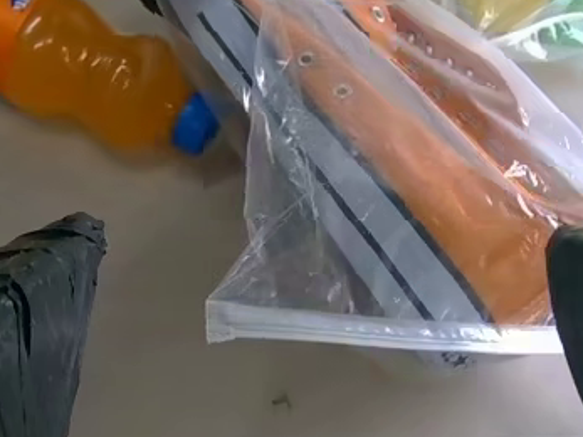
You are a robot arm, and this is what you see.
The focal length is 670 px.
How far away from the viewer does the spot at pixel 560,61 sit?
53.4cm
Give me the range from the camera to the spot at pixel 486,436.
27.9cm
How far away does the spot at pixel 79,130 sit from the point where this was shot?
30.8cm
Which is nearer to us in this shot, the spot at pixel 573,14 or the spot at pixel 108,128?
the spot at pixel 108,128
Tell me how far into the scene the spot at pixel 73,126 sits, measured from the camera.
30.8cm
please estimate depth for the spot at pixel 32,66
27.5cm
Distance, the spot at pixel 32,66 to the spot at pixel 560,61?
42.0cm
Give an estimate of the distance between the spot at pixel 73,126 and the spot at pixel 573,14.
37.8cm
